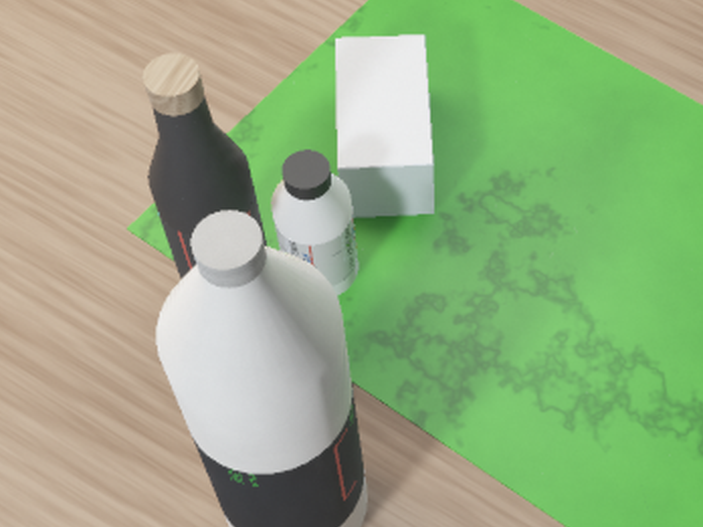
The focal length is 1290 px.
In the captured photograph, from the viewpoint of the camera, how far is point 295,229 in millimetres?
834

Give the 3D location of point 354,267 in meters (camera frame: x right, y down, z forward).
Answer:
(0.002, 0.003, 0.900)

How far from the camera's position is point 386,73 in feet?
3.038

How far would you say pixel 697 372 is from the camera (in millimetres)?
857

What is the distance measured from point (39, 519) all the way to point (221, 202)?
0.765ft

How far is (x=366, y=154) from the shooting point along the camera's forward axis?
0.890 meters

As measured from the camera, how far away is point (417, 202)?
0.923 metres

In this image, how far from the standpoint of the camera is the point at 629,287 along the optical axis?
0.894m

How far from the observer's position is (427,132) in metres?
0.897

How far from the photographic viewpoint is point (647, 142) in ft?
3.144

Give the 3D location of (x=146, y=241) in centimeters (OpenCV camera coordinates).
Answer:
(-14.3, -1.6, 94.0)

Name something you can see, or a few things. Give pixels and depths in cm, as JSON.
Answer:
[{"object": "box", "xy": [384, 126], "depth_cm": 90.2}, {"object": "bottle", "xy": [267, 392], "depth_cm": 60.8}]
